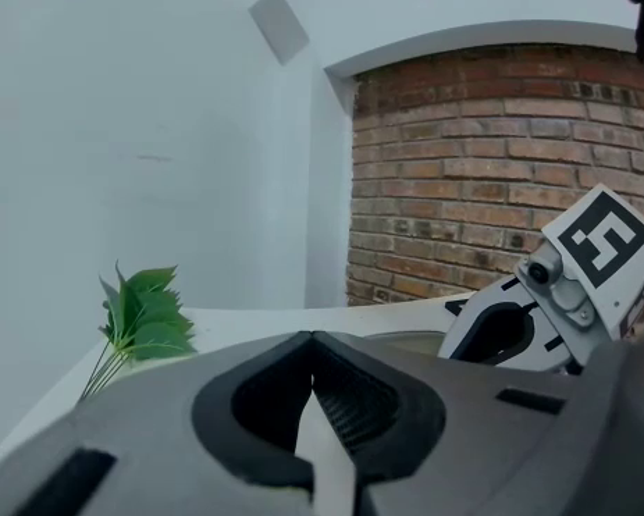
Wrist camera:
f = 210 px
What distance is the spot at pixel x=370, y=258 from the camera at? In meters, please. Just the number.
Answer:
0.716
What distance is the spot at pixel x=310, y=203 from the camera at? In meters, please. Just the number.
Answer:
0.604
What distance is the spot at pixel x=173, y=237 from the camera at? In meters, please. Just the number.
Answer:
0.447
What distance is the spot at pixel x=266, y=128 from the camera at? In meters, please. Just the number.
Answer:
0.577
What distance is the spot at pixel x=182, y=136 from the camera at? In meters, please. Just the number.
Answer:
0.403
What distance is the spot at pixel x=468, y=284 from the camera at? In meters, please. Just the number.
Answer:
0.534
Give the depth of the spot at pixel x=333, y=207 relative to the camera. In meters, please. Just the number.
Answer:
0.680
